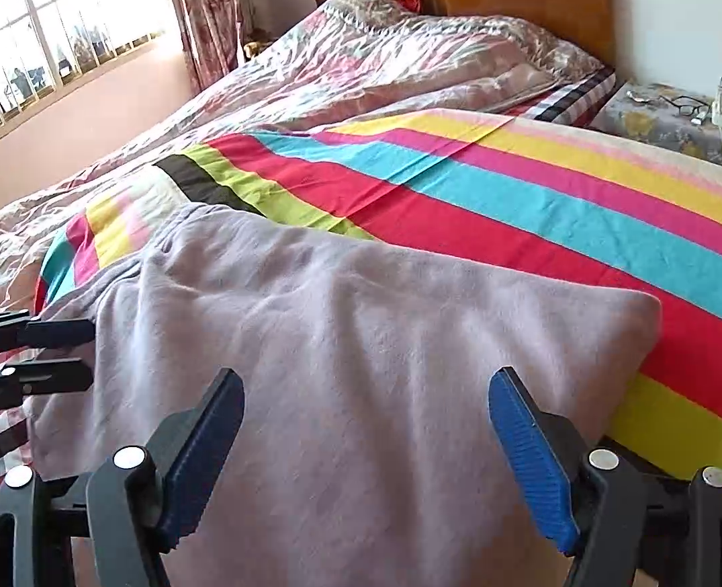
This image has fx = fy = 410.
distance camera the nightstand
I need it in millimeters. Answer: 792
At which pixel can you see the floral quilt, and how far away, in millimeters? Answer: (364, 56), 1401 mm
